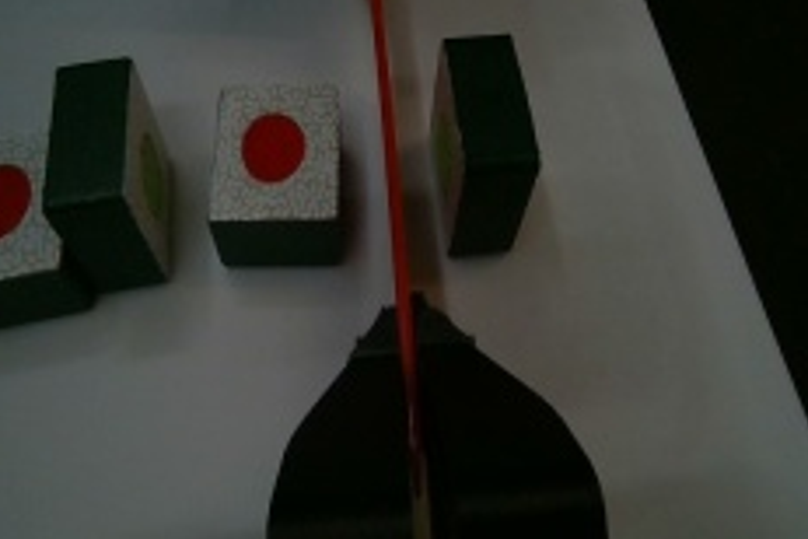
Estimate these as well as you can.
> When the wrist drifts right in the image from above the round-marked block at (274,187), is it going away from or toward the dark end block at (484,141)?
toward
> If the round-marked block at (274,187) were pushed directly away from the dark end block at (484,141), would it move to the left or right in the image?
left
